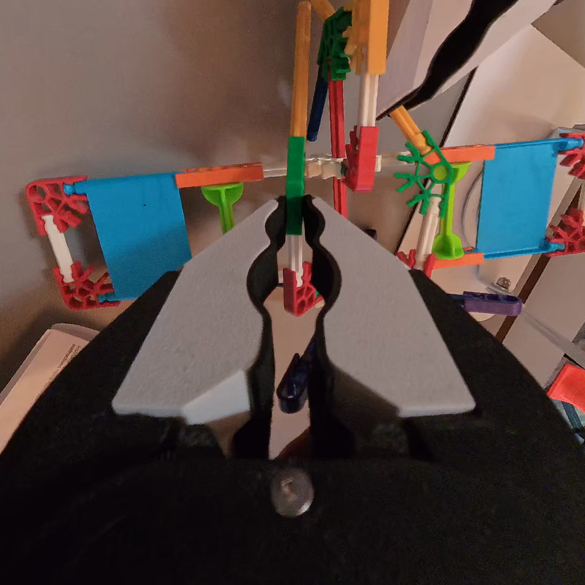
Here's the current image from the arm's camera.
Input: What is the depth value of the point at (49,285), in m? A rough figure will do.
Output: 0.19 m
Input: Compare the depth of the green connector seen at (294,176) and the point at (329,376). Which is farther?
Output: the green connector seen at (294,176)
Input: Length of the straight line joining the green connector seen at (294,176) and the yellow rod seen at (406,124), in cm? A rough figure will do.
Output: 6 cm
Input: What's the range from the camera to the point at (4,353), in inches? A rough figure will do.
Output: 8 in
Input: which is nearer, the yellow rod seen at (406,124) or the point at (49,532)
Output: the point at (49,532)
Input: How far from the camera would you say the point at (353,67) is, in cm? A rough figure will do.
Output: 11 cm
